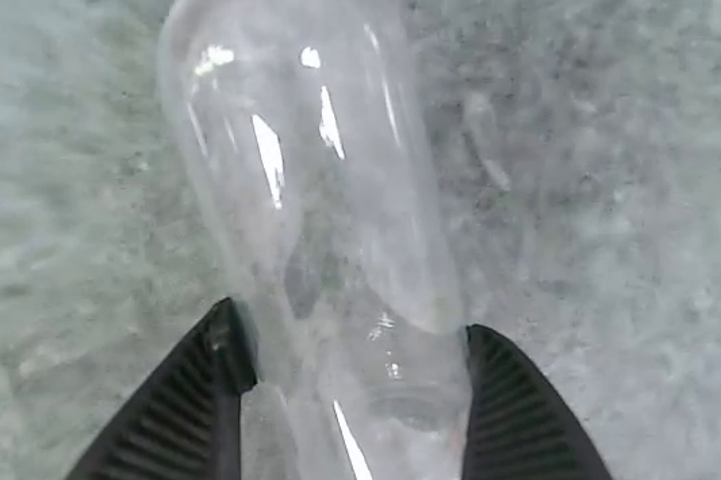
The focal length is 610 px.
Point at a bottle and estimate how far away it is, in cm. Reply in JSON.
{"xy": [290, 104], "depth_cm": 13.8}
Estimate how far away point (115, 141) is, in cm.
15.5
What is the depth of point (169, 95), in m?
0.150
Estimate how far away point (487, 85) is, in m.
0.163
